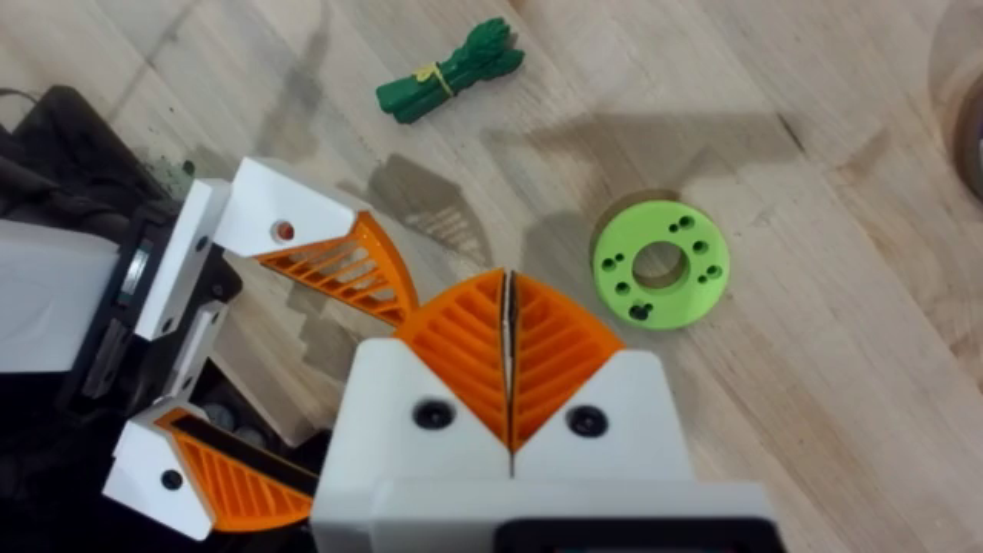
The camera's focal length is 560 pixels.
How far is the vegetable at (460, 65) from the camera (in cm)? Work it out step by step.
Physical span: about 10.0 cm
Opposite edges: (380, 106), (515, 38)
Span in pixels = sqrt((515 - 380)^2 + (106 - 38)^2) = 151 px
Depth = focal length * physical span / span in pixels = 560 * 10.0 / 151 = 37.1 cm
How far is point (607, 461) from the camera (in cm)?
10.6
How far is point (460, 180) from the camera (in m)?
0.399
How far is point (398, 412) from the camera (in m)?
0.116
